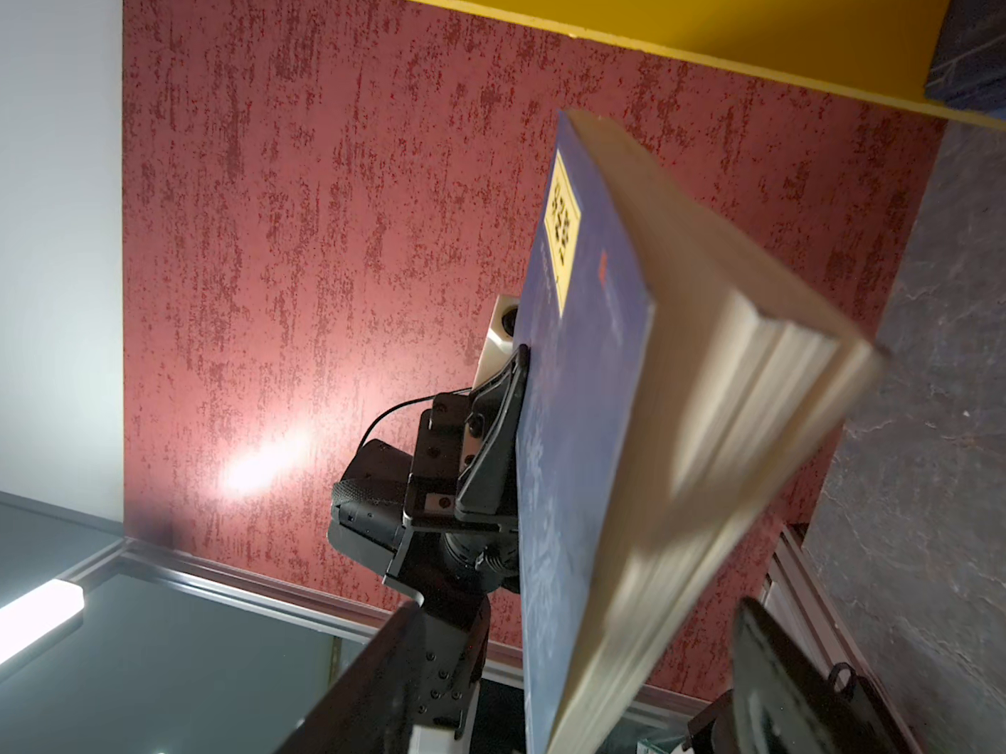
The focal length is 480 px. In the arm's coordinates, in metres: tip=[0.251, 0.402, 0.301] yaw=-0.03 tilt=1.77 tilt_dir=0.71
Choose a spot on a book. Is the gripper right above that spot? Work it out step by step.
Book: pixel (737, 353)
Spot straight below the gripper: (594, 639)
Gap right in the picture ≈ 0.038 m
Gap up in the picture ≈ -0.052 m (as if seen from straight overhead; perspective puts the point's pixel above the landing spot)
Picture right, in the arm's axes = (cos(yaw), sin(yaw)) = (cos(-0.03), sin(-0.03)) = (1.000, -0.030)
Picture up, in the arm's axes = (-sin(yaw), cos(yaw)) = (0.030, 1.000)
Move = gap right × picture right + gap up × picture up = 0.038 × (1.000, -0.030) + (-0.052) × (0.030, 1.000) = (0.036, -0.053) m
Goal = tip + move = (0.251, 0.402) + (0.036, -0.053) = (0.287, 0.349) m
Distance to move = √(0.036² + (-0.053)²) = 0.064 m
Lined up (within 0.02 m)? 0.064 ≥ 0.02, so no
